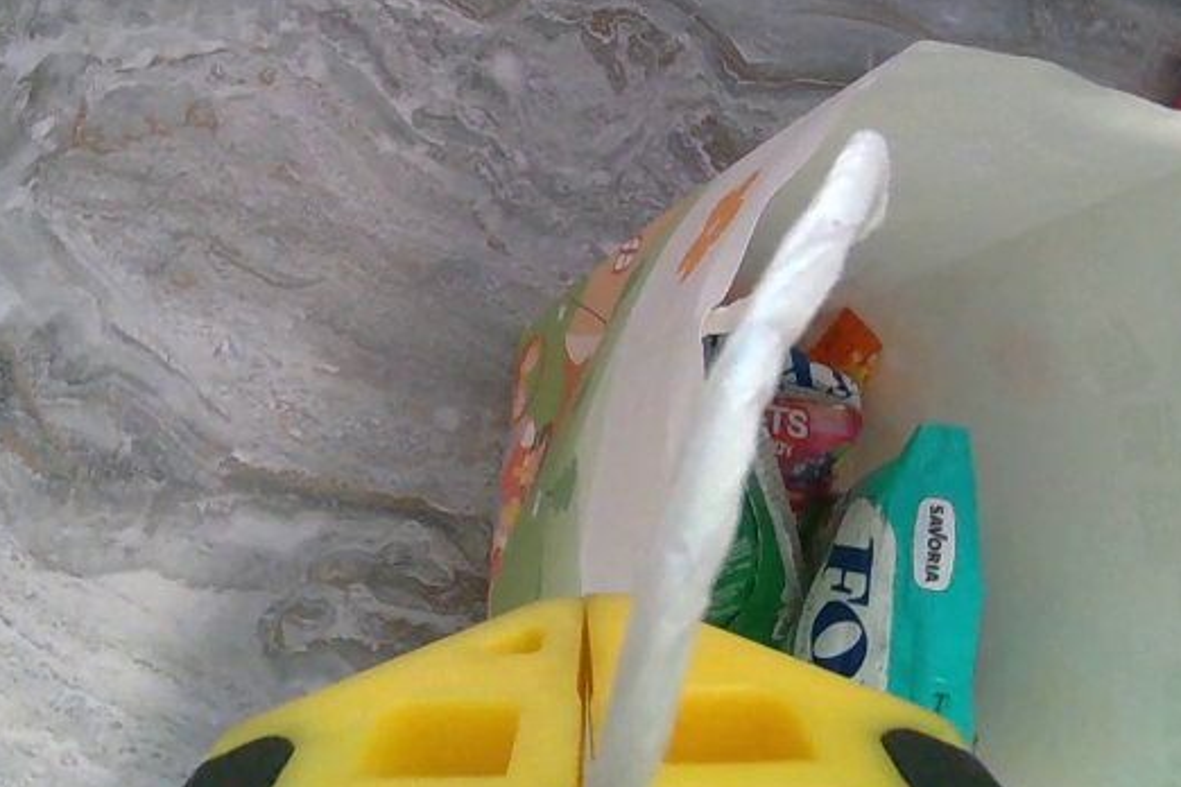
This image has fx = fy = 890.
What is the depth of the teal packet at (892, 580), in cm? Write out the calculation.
Physical size ≈ 4.5 cm
Opposite edges: (815, 575), (982, 586)
Size in the image = √((982 − 815)² + (586 − 575)²) = 167 px
Distance from the camera = focal length × physical size ÷ size in the image = 890 × 4.5 ÷ 167 = 24.0 cm
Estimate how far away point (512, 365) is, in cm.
38.6
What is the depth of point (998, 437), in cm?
28.6
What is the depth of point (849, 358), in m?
0.345
